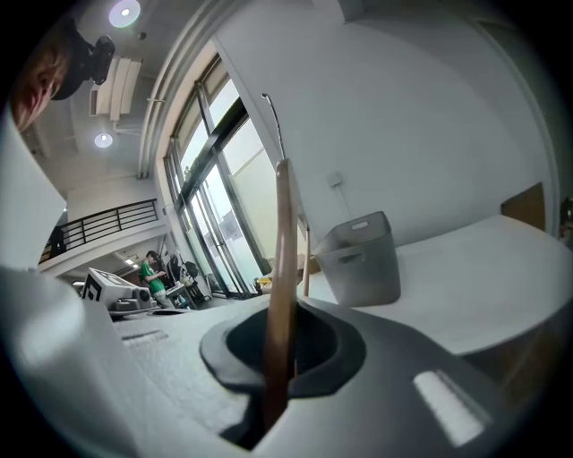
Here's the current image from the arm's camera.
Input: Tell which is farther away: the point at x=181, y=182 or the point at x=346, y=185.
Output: Of the point at x=181, y=182 and the point at x=346, y=185, the one sitting further away is the point at x=181, y=182.
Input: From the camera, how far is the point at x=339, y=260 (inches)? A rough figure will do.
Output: Along the camera's viewing axis, the point at x=339, y=260 is 15 in out.
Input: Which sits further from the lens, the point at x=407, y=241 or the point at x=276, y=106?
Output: Checking the point at x=276, y=106 against the point at x=407, y=241, the farther from the camera turns out to be the point at x=276, y=106.
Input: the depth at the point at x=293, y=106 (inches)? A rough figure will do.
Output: From where the picture was taken, the point at x=293, y=106 is about 32 in away.
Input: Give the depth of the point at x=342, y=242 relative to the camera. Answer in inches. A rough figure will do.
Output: In this image, the depth of the point at x=342, y=242 is roughly 28 in.
